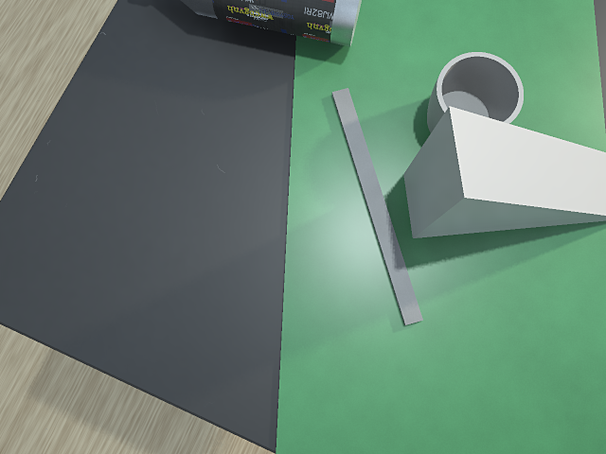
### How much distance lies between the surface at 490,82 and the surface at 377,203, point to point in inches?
4.6

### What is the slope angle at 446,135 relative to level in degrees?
90

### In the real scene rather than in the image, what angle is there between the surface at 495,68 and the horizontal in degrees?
88

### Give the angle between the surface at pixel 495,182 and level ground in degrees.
35

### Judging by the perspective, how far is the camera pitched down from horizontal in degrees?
78

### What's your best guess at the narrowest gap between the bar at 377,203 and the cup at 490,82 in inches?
1.9

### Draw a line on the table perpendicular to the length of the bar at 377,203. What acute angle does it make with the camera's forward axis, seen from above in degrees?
74

